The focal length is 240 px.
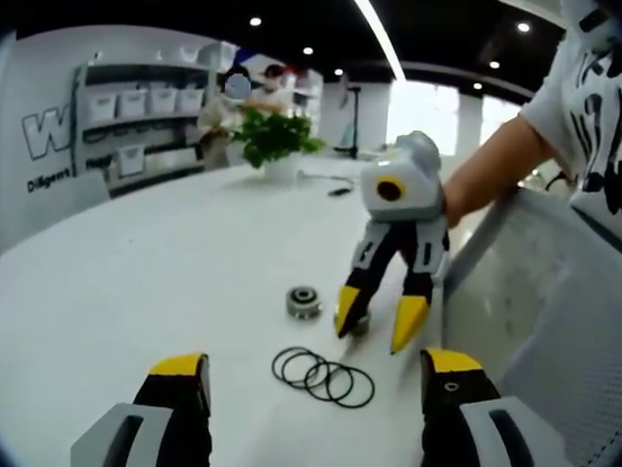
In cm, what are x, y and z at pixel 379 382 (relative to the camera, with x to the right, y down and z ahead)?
(6.2, 13.4, 18.0)

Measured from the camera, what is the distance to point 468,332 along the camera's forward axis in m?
0.23

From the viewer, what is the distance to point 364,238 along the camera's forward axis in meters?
0.26

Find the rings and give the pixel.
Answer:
(324, 376)

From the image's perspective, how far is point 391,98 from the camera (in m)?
4.24

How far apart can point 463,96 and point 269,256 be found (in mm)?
5296

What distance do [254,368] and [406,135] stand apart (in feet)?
0.88

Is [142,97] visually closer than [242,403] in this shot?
No

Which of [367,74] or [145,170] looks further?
[367,74]

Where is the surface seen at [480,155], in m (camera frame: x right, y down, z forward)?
(0.237, -0.112, 0.261)

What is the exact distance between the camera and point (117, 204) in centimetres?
72.3

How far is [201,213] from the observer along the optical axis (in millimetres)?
597

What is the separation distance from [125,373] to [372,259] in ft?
0.93

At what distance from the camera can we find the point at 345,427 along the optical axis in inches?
5.50

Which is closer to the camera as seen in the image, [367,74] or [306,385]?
[306,385]

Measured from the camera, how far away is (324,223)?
1.771ft

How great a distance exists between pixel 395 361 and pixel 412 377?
0.99 inches

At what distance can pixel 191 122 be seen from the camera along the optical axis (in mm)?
2431
